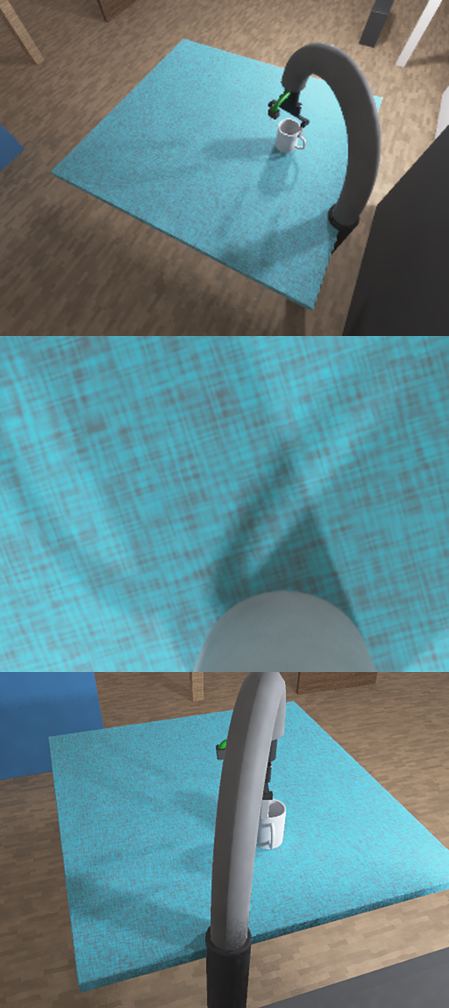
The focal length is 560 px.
The range from the camera to point (191, 508) is 236 millimeters.
The estimated depth of point (164, 608) from the camera is 244 millimeters.
Seen from the camera, point (193, 578) lies at a depth of 241 millimeters.
The camera sees point (84, 606) at a depth of 247 millimeters.
A string stretched from point (164, 608) to point (84, 606) would measure 34 millimeters.
The estimated depth of point (23, 359) from the camera is 234 millimeters.
The distance between the lens and point (442, 534) is 228 millimeters.
